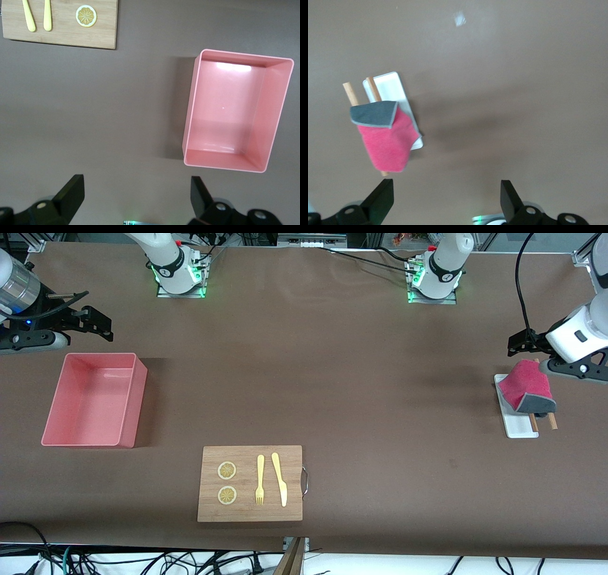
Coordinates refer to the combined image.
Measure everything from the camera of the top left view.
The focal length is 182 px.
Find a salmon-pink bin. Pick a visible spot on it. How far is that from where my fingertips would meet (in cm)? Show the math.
Where the fingertips would meet: at (139, 179), depth: about 16.4 cm
Salmon-pink bin: at (190, 117), depth: about 51.0 cm
Forward = object depth - fingertip depth = 51.0 - 16.4 = 34.6 cm
Right of the fingertips: about 12.0 cm
Down from the fingertips: about -4.8 cm
Straight-line distance = sqrt(forward^2 + right^2 + down^2) = sqrt(34.6^2 + 12.0^2 + (-4.8)^2) = 36.9 cm
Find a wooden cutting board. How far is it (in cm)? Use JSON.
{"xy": [60, 37], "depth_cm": 53.1}
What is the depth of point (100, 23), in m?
0.519
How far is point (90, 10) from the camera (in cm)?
51.0
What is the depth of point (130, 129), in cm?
60.0
